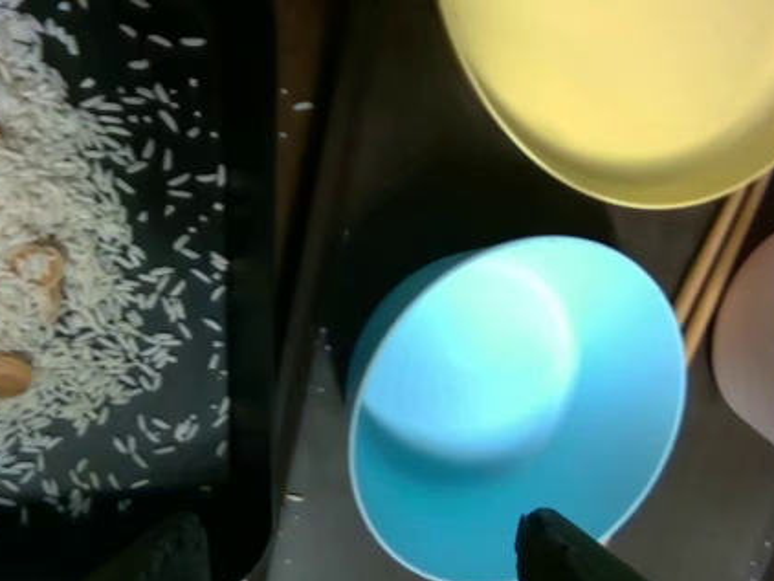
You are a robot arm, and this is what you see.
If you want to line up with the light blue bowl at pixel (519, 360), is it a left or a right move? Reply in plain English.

With respect to the fingers, the light blue bowl at pixel (519, 360) is located on the right.

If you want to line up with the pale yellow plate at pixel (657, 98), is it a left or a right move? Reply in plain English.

With respect to the fingers, the pale yellow plate at pixel (657, 98) is located on the right.

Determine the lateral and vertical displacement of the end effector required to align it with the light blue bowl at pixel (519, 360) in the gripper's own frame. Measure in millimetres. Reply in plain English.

The alignment correction needed for the light blue bowl at pixel (519, 360) in the gripper's frame is 64 mm to the right and 41 mm down.

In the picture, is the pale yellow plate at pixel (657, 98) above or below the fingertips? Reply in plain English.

In the picture, the pale yellow plate at pixel (657, 98) is above the fingertips.

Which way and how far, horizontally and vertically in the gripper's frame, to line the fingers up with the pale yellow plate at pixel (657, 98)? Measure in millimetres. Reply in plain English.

Aligning the claw with the pale yellow plate at pixel (657, 98) in the gripper's frame takes 112 mm to the right and 53 mm up.

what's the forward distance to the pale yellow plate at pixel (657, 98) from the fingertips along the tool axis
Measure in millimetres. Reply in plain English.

Measured along the approach axis, the fingertips are short of the pale yellow plate at pixel (657, 98) by 167 mm.

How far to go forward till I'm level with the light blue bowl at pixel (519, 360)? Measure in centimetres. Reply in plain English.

To be level with the light blue bowl at pixel (519, 360), the gripper must still advance 13.5 cm.

